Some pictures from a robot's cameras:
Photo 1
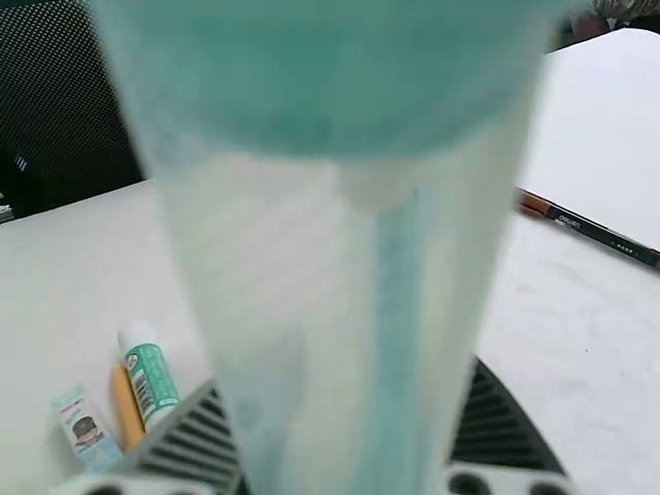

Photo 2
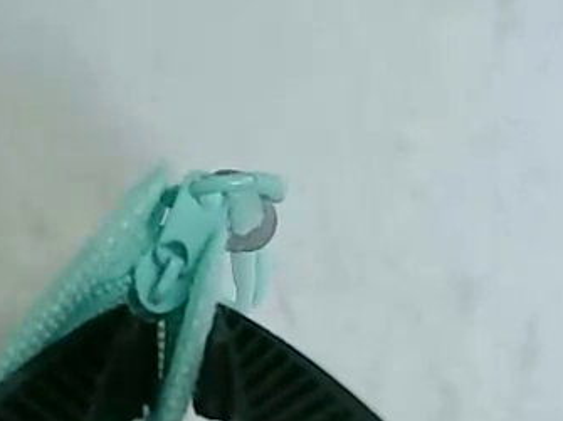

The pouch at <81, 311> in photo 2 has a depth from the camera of 132mm.
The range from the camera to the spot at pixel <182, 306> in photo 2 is 130mm.
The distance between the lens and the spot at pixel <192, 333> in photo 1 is 268mm.
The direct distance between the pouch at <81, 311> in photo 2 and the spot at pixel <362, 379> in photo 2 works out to 202mm.
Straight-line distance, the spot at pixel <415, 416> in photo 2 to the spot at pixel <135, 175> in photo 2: 152mm.
